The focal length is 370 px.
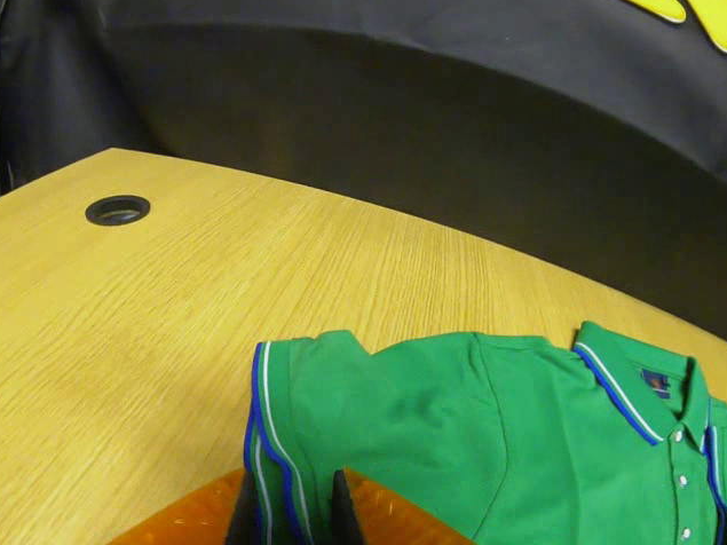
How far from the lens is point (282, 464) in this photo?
11.9cm

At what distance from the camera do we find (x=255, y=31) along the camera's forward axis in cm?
25.1

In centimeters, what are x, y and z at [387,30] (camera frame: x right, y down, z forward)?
(2.9, -22.6, 24.0)

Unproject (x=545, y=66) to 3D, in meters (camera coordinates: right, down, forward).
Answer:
(0.154, -0.190, 0.226)

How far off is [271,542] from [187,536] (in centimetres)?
3.7

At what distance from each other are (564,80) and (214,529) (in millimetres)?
369

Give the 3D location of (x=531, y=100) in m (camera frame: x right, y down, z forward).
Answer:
(0.143, -0.162, 0.249)

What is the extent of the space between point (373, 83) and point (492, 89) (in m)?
0.098

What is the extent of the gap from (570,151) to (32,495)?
42.4 centimetres

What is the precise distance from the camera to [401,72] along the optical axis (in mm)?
260

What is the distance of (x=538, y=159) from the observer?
0.280 m

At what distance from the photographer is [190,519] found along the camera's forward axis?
0.075m

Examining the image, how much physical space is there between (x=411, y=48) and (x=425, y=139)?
92mm

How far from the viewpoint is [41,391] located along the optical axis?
0.364 feet

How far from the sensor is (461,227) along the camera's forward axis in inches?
13.69

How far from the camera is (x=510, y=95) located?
25.2cm

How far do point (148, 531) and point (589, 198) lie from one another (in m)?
0.384

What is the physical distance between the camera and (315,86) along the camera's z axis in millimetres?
281
